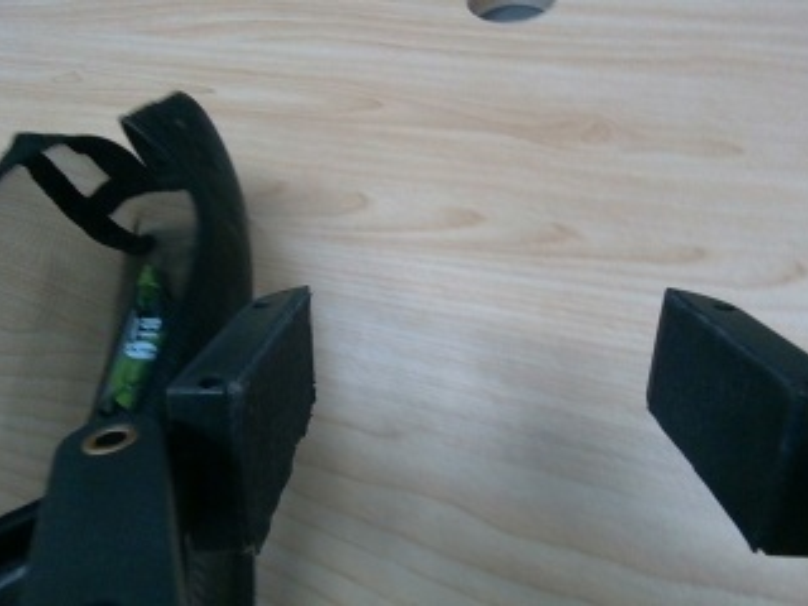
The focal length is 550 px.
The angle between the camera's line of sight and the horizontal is 55 deg.
